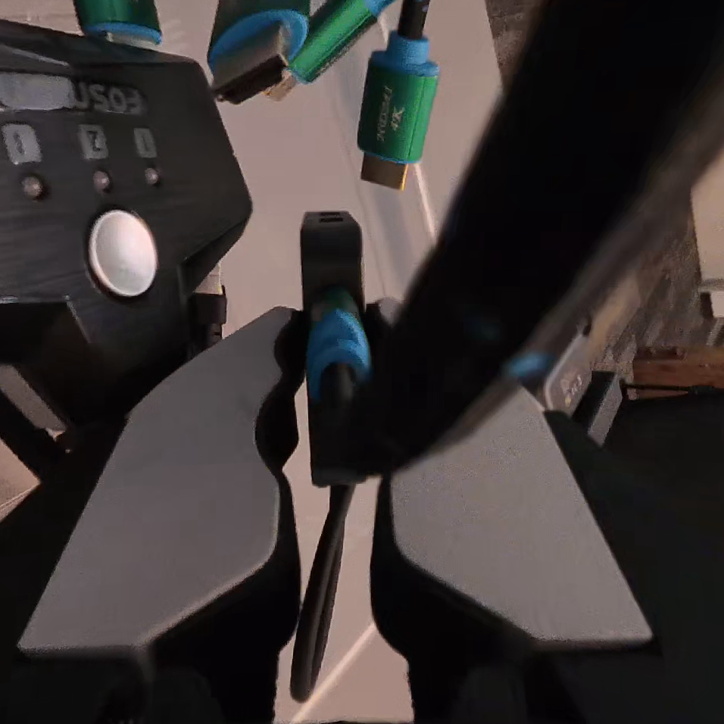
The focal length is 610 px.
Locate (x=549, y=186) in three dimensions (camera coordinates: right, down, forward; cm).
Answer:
(1.3, -1.2, 4.3)

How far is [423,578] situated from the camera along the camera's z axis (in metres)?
0.07

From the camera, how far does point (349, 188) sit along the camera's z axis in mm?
318

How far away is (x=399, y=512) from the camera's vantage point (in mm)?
79

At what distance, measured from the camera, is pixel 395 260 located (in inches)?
12.88

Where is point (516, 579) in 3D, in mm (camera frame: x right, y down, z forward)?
(18, 25, 71)

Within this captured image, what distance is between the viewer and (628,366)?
2807 millimetres

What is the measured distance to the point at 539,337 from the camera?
0.164 ft

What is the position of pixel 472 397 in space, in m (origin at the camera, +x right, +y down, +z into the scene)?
(0.010, 0.003, 0.057)

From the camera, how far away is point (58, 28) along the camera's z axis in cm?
20.4

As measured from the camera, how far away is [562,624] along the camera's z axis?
0.219 ft

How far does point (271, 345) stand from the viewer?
112 mm
